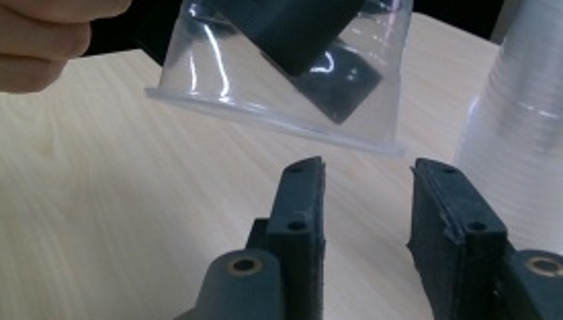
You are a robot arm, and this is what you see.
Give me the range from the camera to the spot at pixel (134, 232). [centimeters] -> Roughly 26.6 centimeters
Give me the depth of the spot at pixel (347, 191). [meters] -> Roughly 0.300 meters
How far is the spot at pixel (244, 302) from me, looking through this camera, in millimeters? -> Roughly 64 millimeters
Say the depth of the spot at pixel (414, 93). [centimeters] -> Roughly 42.9 centimeters
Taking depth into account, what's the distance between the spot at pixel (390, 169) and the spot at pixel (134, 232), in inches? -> Roughly 7.0 inches
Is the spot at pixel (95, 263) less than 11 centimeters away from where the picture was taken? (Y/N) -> N
